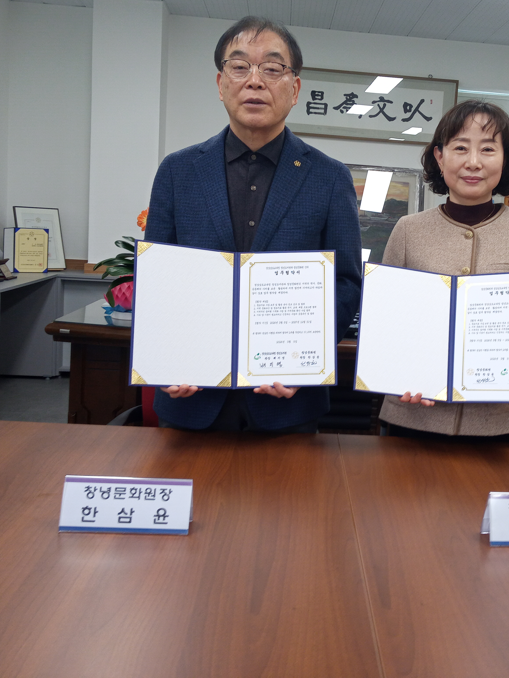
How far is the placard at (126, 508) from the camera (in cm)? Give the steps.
Endpoints: (61, 503), (192, 507)
Physical span ≈ 20.5 cm
Span in the image = √((192 − 61)² + (507 − 503)²) = 131 px
Focal length ≈ 820 px
Depth = focal length × physical span / span in the image = 820 × 20.5 / 131 = 128.3 cm
